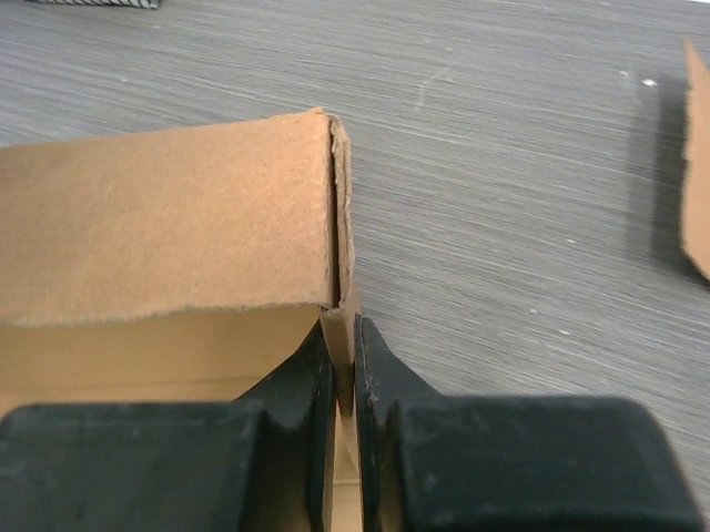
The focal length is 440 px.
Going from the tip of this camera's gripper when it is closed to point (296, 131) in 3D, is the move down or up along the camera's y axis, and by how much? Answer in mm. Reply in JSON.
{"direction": "up", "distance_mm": 52}

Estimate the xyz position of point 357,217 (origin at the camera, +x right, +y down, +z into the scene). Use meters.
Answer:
(0.006, -0.037, 0.306)

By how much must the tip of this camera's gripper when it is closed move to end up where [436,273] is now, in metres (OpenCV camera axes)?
(0.059, -0.016, 0.135)

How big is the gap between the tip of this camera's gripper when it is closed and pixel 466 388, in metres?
0.13

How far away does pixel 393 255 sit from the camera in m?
0.29

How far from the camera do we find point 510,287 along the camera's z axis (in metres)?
0.28

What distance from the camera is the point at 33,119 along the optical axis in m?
0.38

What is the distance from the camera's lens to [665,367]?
24.8cm

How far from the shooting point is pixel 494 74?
1.162 feet

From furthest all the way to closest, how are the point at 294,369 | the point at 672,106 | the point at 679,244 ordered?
the point at 672,106 > the point at 679,244 > the point at 294,369

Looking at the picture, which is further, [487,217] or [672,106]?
[672,106]

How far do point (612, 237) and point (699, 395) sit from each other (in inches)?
4.07

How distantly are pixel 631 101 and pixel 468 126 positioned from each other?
12.6 centimetres

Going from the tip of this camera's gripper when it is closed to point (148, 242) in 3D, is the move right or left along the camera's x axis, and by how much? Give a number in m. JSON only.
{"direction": "left", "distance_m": 0.045}

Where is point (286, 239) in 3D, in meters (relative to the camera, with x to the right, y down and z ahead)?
(-0.014, -0.007, 0.096)

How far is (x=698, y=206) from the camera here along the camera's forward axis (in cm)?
24.8

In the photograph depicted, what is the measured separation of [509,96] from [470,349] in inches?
8.23

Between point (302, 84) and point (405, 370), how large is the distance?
0.33 m

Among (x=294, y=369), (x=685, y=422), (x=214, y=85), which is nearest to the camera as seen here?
(x=294, y=369)

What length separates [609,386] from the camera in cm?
24.6

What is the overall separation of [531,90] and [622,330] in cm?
20.0

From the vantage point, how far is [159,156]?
0.11 m

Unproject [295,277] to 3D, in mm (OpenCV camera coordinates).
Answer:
(-11, 1, 92)

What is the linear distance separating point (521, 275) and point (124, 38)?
1.381ft

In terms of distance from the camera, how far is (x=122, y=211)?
4.19 inches

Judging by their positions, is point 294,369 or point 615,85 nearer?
point 294,369

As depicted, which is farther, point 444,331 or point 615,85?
point 615,85
